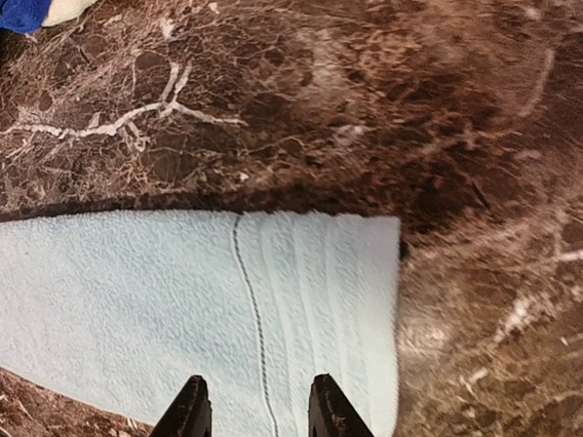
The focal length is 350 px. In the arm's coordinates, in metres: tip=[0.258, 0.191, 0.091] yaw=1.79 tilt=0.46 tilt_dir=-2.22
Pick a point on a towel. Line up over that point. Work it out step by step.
Towel: pixel (107, 307)
Spot straight below the gripper: (309, 303)
Error right in the image ≈ -0.134 m
Error up in the image ≈ -0.021 m
Image right, in the arm's axes = (cos(yaw), sin(yaw)) = (cos(1.79), sin(1.79)) = (-0.217, 0.976)
Image up, in the arm's axes = (-sin(yaw), cos(yaw)) = (-0.976, -0.217)
Move = error right · image right + error up · image up = -0.134 · (-0.217, 0.976) + (-0.021) · (-0.976, -0.217) = (0.050, -0.126) m
Goal = tip + move = (0.258, 0.191) + (0.050, -0.126) = (0.308, 0.065) m
Distance to move = √(0.050² + (-0.126)²) = 0.136 m
Lined up already (within 0.02 m)? 0.136 ≥ 0.02, so no
